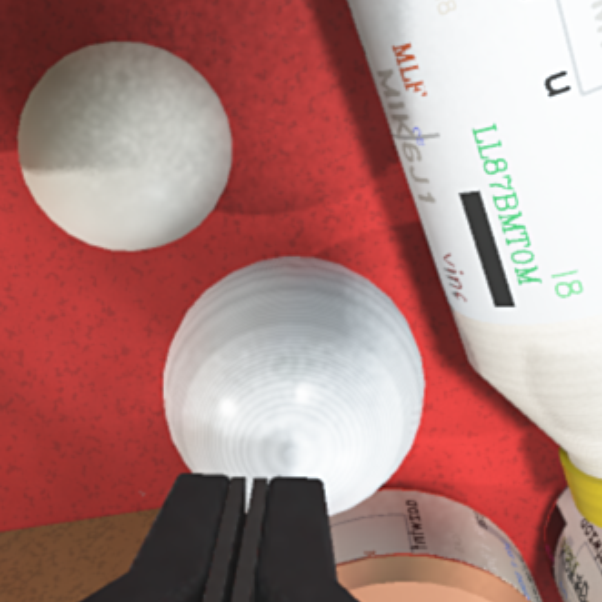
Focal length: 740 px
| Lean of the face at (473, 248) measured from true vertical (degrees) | 39 deg |
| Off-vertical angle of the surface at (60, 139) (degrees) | 66 deg |
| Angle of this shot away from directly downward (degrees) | 20 deg |
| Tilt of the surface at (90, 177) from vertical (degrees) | 81 deg |
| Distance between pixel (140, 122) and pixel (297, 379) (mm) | 55 millimetres |
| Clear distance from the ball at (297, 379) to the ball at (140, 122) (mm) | 12 millimetres |
